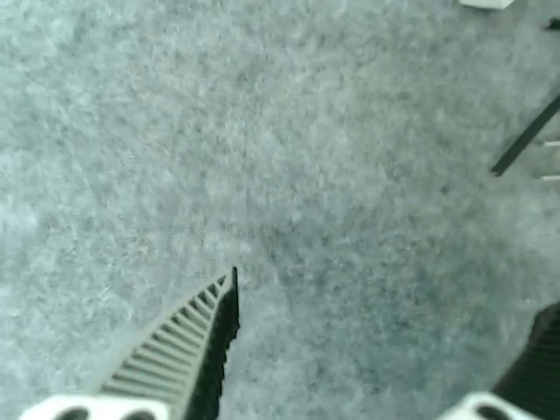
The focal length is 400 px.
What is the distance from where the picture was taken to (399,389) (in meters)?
0.152

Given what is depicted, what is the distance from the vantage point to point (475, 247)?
146 mm

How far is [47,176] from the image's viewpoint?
15.5 cm

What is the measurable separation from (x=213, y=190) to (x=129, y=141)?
38mm

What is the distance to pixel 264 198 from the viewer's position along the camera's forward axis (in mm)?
149

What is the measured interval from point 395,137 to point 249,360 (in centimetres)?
10.0

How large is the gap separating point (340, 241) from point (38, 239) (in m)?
0.116

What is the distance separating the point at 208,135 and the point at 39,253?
8.0cm

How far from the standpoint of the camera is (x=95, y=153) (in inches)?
6.06

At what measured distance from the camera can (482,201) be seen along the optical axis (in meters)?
0.144

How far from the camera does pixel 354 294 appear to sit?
0.148 meters

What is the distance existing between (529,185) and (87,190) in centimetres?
16.4

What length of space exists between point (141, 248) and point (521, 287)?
0.468 ft

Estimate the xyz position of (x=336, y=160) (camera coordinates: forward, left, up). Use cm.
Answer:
(14.7, -2.4, 1.7)

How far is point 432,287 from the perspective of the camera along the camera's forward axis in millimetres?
147

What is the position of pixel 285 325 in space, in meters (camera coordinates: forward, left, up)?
(0.150, -0.005, -0.045)

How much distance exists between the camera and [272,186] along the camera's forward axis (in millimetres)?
149

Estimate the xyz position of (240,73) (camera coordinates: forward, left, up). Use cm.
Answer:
(15.0, 1.2, 5.0)
